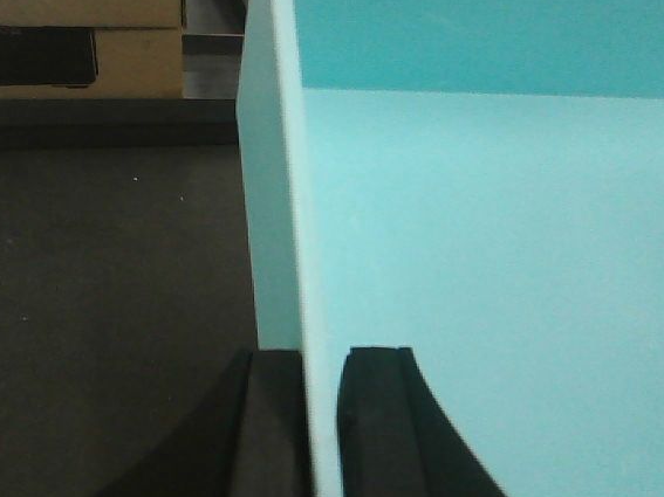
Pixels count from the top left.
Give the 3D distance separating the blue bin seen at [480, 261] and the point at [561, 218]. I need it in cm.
4.5 cm
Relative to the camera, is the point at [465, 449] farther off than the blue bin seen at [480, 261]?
no
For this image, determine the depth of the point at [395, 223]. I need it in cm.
22.0 cm
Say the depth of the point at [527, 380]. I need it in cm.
21.2 cm
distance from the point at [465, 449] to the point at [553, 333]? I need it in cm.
15.7 cm
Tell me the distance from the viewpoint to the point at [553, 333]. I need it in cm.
22.3 cm
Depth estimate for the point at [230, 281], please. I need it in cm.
66.8 cm
